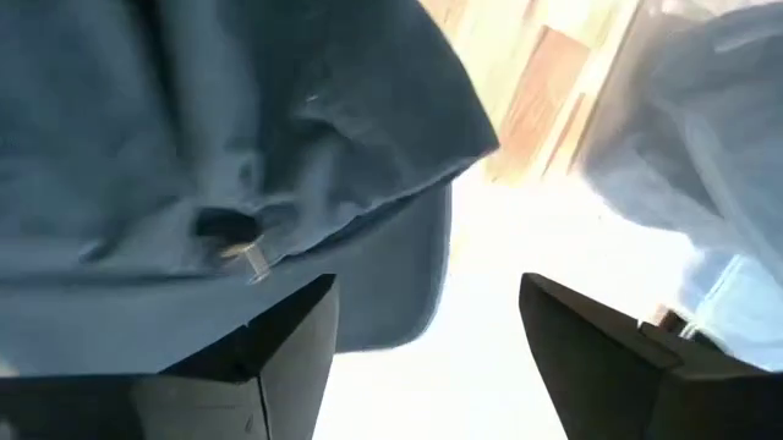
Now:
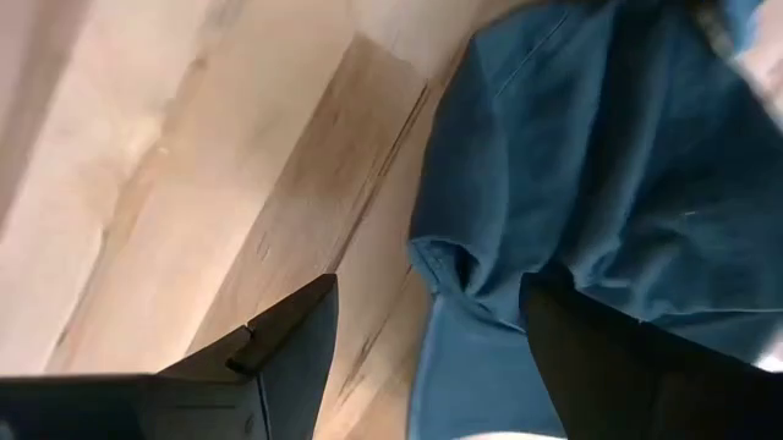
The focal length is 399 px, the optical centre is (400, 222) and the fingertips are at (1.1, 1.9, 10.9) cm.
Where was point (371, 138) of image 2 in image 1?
out of view
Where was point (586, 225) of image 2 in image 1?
[191, 141]
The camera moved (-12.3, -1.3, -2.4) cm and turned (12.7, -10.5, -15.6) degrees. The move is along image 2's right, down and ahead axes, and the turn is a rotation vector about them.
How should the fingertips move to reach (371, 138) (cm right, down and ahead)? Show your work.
In image 1: out of view, so can't triangulate
Estimated depth: about 17.8 cm
Right of the camera = (x - centre x) * depth / focal length = (371 - 400) * 17.8 / 399 = -1.3 cm
Down from the camera = (y - centre y) * depth / focal length = (138 - 222) * 17.8 / 399 = -3.7 cm
Offset = (right, down, depth) - fingertips = (-1.3, -3.7, 17.8) - (1.1, 1.9, 10.9) = (-2.4, -5.6, 6.9) cm
Between the fingers? no
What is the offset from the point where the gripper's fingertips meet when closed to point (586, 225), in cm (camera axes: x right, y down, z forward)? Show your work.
In image 1: (191, 141)
Lens distortion: small
Corrected for the turn = (191, 141) rotated by (-12.7, 10.5, 15.6) degrees = (296, 194)
Shift in x = 296 - 586 = -290 px
Pixels from centre = 296 - 400 = -104 px
Depth = (focal length * move right - pixels from centre * move ahead) / shift = (399 * (-12.3) - (-104) * (-2.4)) / (-290) = (-4907.7 - 249.6) / (-290) = -5157.3 / (-290) = 17.8 cm
Right of the camera = (x - centre x) * depth / focal length = (586 - 400) * 17.8 / 399 = 8.3 cm
Down from the camera = (y - centre y) * depth / focal length = (225 - 222) * 17.8 / 399 = 0.1 cm
Offset = (right, down, depth) - fingertips = (8.3, 0.1, 17.8) - (1.1, 1.9, 10.9) = (7.2, -1.8, 6.9) cm
Between the fingers? no
